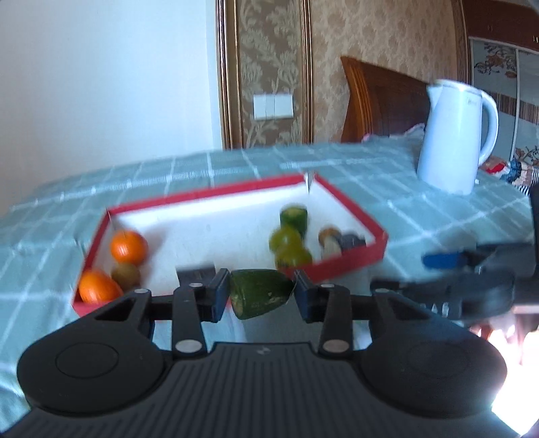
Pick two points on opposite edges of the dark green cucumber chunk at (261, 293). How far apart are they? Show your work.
Physical size ≈ 2.6 cm
Opposite edges: (261, 268), (262, 315)
Size in the image = √((262 - 261)² + (315 - 268)²) = 47 px
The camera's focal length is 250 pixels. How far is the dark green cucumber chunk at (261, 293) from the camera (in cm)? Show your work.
Depth = focal length × physical size / size in the image = 250 × 2.6 / 47 = 13.8 cm
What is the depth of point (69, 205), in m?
0.399
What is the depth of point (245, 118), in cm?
85.8
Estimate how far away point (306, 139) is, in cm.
103.1
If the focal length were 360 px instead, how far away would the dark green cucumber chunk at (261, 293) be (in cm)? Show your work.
Depth = focal length × physical size / size in the image = 360 × 2.6 / 47 = 19.9 cm
